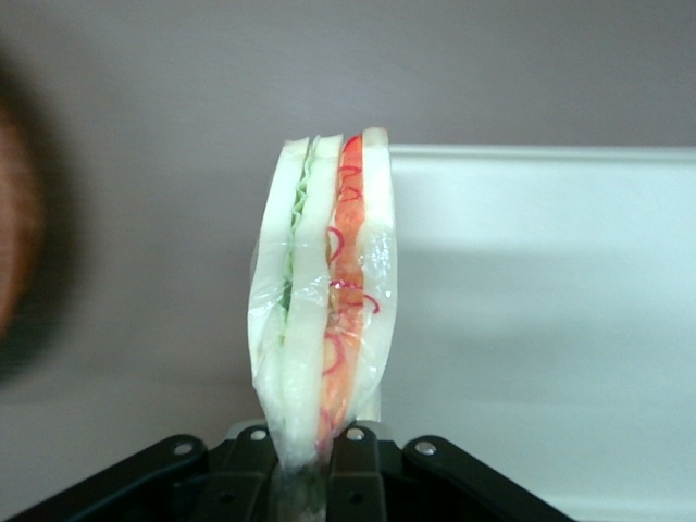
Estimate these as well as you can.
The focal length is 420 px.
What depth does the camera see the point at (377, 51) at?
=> About 0.261 m
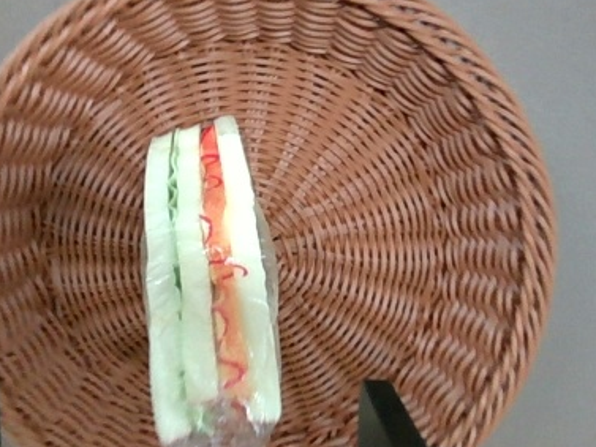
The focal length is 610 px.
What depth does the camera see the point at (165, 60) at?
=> About 0.312 m
